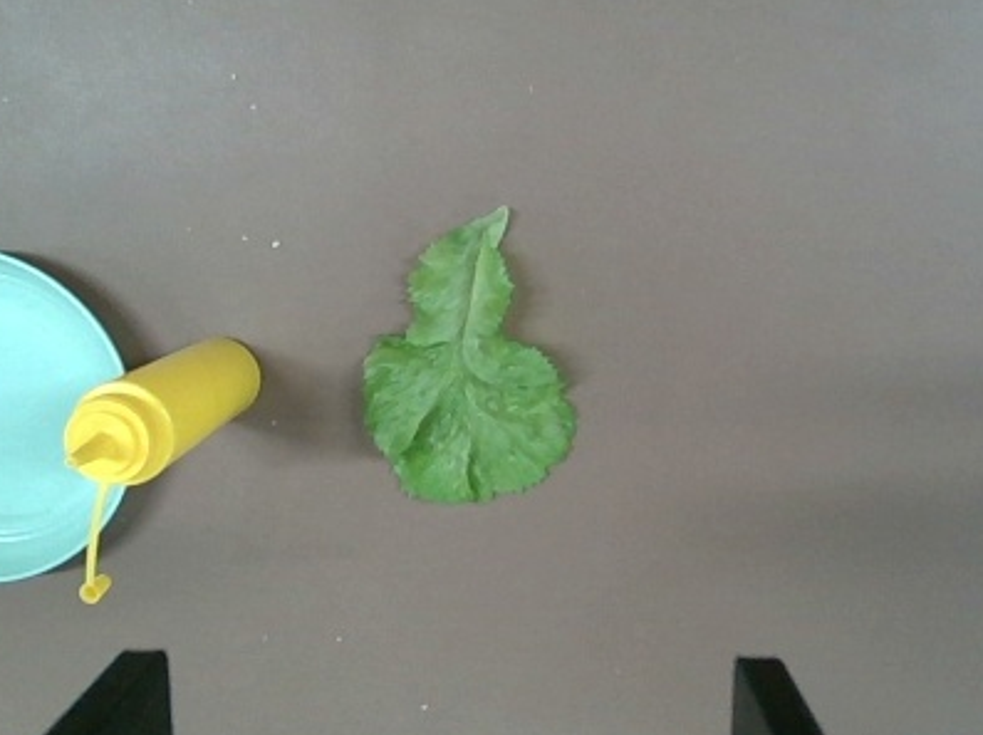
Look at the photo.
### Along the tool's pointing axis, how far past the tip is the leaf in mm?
About 384 millimeters.

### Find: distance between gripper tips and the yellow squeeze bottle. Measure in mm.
292 millimeters, roughly.

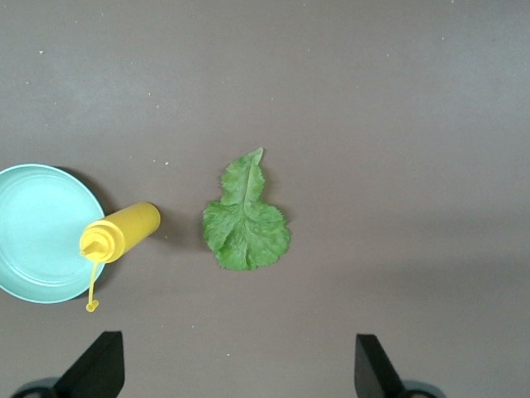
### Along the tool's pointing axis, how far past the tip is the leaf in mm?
About 383 millimeters.

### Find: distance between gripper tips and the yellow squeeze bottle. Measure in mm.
290 millimeters, roughly.

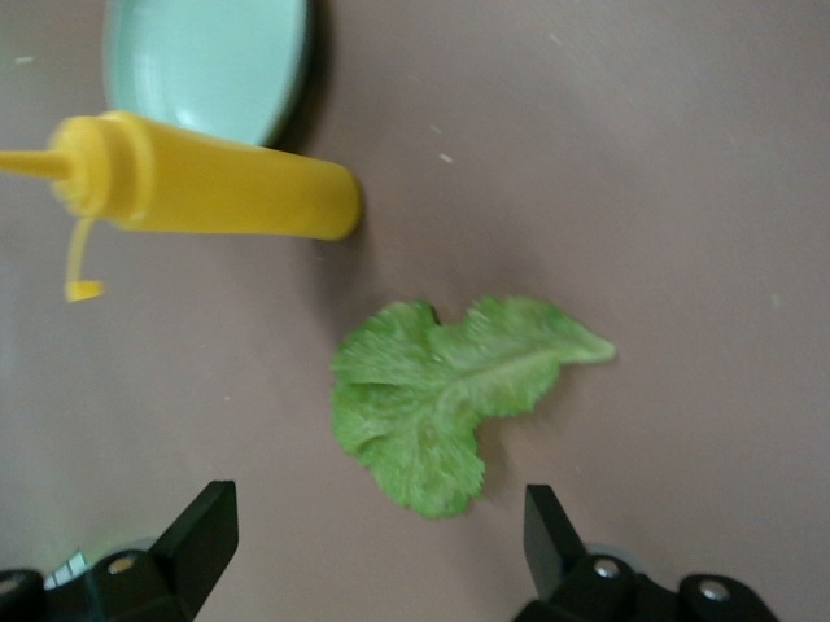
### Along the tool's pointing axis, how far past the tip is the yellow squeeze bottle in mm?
About 38 millimeters.

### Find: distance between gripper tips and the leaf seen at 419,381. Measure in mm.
117 millimeters, roughly.

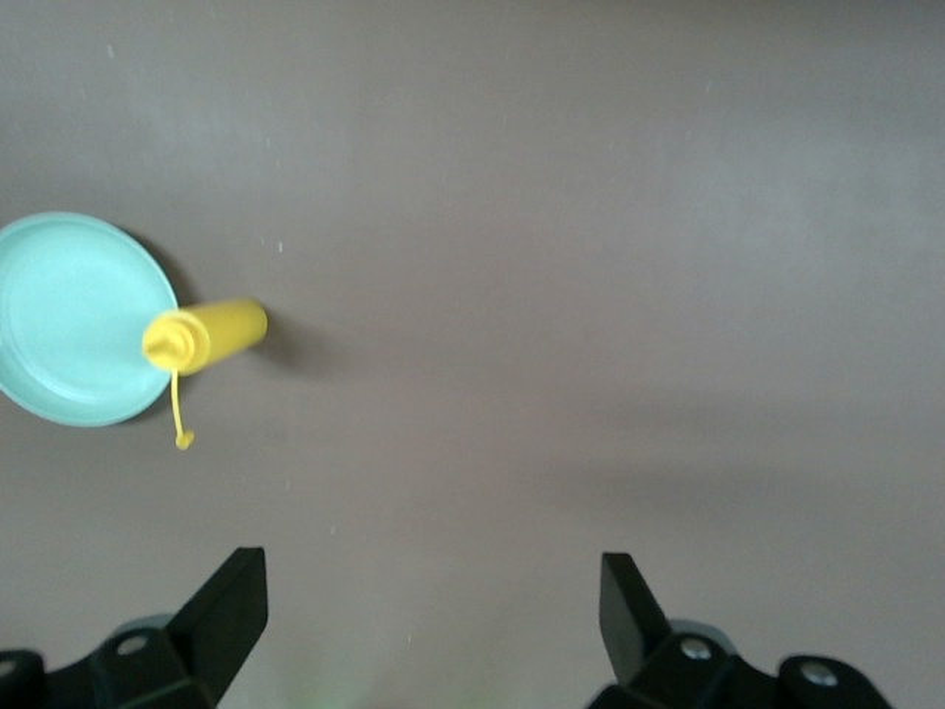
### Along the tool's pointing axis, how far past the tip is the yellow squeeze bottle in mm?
About 258 millimeters.

